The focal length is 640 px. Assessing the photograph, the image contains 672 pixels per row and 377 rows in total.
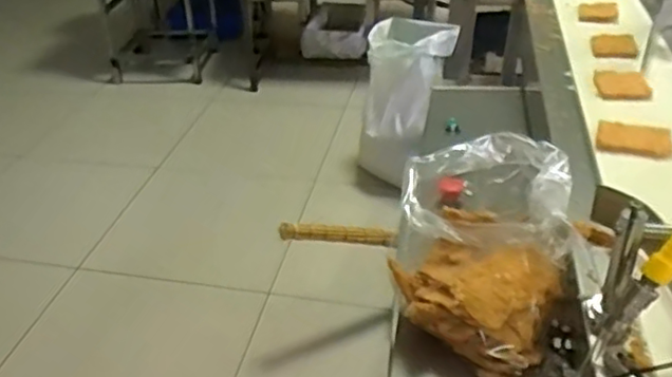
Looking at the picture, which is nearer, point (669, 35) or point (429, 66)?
point (669, 35)

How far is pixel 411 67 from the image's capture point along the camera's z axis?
6.135ft

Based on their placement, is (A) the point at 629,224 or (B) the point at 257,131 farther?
(B) the point at 257,131

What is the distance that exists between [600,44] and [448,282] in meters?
0.669

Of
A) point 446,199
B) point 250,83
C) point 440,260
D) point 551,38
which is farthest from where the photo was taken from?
point 250,83

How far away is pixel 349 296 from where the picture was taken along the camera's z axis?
1879 mm

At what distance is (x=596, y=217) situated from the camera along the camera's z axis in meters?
0.716

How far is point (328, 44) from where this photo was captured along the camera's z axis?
9.089ft

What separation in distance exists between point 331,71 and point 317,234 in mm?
1508

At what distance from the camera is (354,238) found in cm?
146.9

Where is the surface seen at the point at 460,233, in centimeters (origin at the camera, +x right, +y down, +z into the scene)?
(12.1, 4.5, 64.7)

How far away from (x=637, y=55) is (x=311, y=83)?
1713mm

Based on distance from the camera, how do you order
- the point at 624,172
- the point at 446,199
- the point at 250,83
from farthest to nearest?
the point at 250,83 > the point at 446,199 > the point at 624,172

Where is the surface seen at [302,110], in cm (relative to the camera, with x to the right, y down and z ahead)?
(-13.3, -30.6, 252.0)

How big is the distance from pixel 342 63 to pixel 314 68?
12.7 centimetres

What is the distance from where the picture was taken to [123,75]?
2.761 metres

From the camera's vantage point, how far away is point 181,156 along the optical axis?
2.189 m

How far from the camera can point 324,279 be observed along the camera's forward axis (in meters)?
1.832

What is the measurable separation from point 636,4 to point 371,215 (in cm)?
92.7

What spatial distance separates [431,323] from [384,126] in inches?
51.36

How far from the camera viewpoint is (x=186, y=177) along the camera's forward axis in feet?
6.935

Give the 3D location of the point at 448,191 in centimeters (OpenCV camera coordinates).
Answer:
(16.4, 0.5, 96.7)

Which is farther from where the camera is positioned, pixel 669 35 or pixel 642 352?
pixel 669 35
